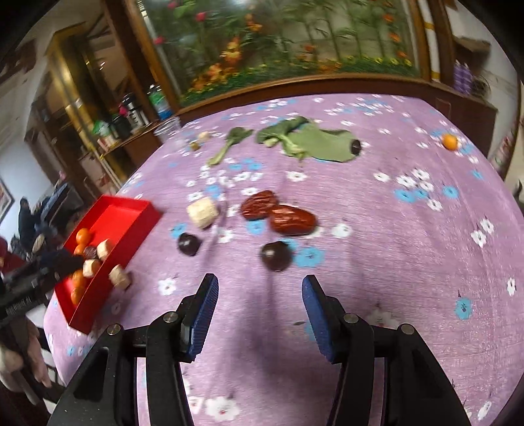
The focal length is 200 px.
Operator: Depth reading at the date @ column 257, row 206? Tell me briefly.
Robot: In camera coordinates, the date @ column 257, row 206 has a depth of 21.9 centimetres.
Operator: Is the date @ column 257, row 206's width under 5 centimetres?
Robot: yes
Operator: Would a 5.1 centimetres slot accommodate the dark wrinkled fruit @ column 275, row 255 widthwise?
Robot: yes
